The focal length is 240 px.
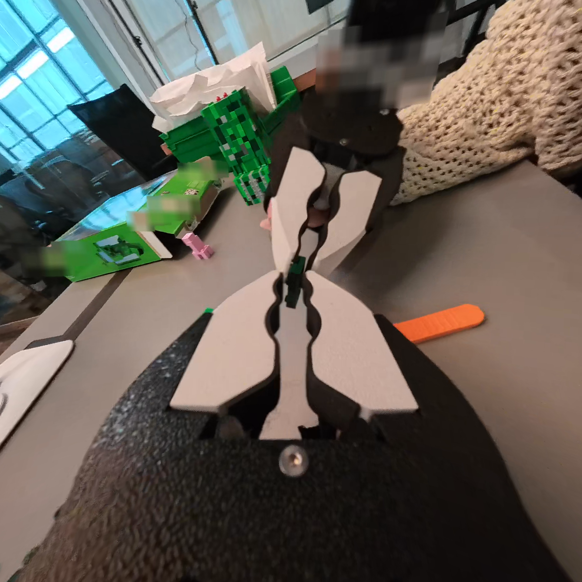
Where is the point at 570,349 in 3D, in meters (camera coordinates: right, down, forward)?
(0.148, 0.031, 0.129)

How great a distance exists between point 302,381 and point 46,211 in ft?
13.06

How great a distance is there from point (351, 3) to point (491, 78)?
0.18 meters

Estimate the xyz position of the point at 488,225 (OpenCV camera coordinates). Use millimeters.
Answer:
(165, -55, 205)

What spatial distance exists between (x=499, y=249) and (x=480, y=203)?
6.5cm

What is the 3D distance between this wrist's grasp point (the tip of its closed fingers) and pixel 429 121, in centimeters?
22.5

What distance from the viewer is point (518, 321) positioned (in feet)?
0.48

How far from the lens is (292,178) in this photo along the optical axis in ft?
0.53

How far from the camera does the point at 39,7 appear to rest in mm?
3038

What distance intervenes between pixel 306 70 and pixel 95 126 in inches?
122.83

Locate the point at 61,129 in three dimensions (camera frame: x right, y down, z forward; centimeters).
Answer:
(-380.2, -268.5, 405.4)

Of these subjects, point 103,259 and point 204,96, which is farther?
point 204,96

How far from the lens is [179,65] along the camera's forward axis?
132.00 inches

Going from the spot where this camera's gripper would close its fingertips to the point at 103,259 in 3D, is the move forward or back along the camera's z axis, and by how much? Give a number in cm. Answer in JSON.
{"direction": "forward", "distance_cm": 28.9}

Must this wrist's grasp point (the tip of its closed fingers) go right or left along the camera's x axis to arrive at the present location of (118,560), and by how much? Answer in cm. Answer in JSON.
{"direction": "left", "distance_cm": 2.7}

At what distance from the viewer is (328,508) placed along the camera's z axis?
4.3 centimetres

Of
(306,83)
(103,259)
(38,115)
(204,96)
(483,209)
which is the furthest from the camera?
(38,115)

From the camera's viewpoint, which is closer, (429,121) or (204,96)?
(429,121)

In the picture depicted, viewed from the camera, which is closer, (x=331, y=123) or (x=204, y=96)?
(x=331, y=123)

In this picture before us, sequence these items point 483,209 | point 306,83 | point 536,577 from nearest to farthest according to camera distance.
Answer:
point 536,577, point 483,209, point 306,83

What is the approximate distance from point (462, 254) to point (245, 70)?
0.52 meters

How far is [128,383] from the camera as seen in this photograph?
24.2 cm

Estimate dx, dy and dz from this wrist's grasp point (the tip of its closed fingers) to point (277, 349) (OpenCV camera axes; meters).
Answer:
(-0.005, 0.028, -0.064)

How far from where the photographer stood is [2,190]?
2.77 meters

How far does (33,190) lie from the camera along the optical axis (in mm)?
2737

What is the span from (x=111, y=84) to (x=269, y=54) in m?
2.16

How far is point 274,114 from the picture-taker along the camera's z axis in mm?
518
